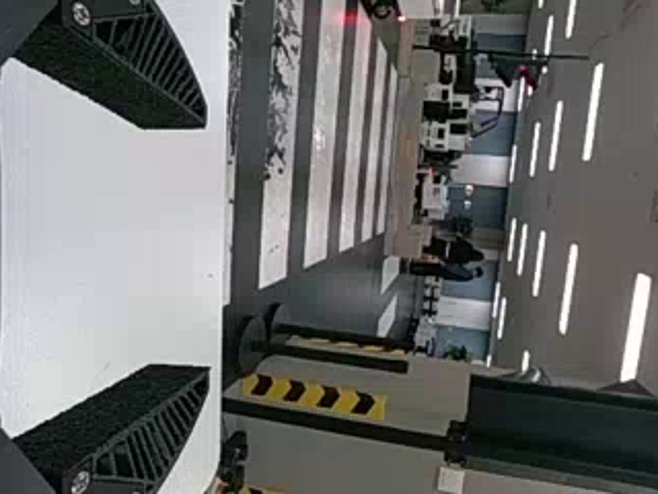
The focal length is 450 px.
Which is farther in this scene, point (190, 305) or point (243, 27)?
point (243, 27)

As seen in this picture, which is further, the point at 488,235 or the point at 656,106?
the point at 488,235

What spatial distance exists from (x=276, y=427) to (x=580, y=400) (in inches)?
62.75

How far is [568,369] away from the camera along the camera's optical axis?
5.456 meters

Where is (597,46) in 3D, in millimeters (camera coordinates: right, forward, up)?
(3601, 5621, 2702)

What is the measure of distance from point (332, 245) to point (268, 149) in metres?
1.556

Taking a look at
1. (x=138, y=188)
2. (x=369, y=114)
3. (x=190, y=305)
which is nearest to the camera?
(x=138, y=188)

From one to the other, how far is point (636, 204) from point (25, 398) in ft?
15.558

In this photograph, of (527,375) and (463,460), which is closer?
(463,460)

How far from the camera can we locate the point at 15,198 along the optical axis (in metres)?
0.351

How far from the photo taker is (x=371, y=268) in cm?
572.8

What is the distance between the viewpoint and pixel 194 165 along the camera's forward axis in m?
0.558

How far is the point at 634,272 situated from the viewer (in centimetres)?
377.7

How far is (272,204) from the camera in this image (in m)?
2.631

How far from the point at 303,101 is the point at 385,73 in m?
2.747

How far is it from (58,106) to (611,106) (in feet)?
19.419

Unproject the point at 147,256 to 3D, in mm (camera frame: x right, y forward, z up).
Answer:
(-191, 494, -10)

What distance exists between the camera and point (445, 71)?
27.606 ft

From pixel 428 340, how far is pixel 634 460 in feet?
32.878

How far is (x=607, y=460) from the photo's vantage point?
4.456ft

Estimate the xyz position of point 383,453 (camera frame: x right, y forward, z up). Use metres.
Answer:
(0.284, 2.281, -1.066)

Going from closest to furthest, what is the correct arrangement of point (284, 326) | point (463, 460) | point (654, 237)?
point (463, 460), point (284, 326), point (654, 237)

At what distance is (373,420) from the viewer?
7.514 feet
